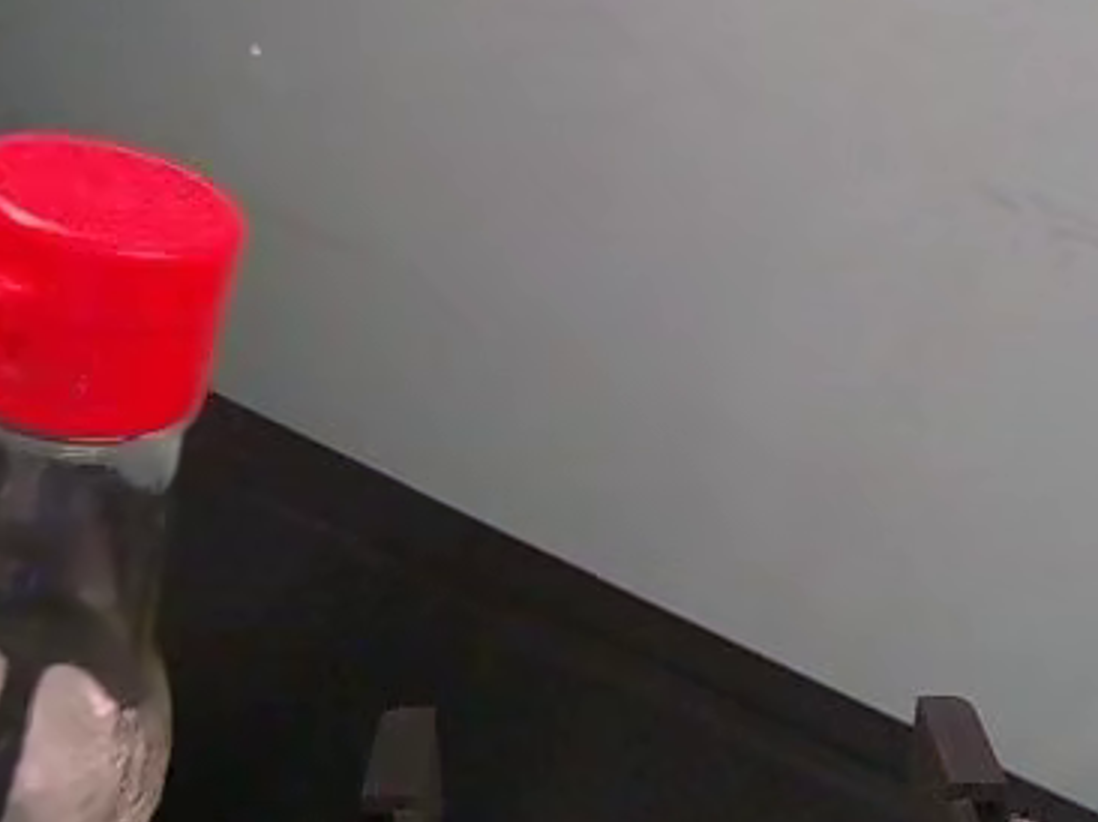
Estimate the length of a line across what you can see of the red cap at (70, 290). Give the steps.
Actual size ≈ 3.3 cm
Opposite edges: (36, 434), (106, 142)
Size in the image = √((106 − 36)² + (434 − 142)²) = 300 px
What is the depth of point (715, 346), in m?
0.707
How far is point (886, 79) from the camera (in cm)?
64.2
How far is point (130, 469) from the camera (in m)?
0.132
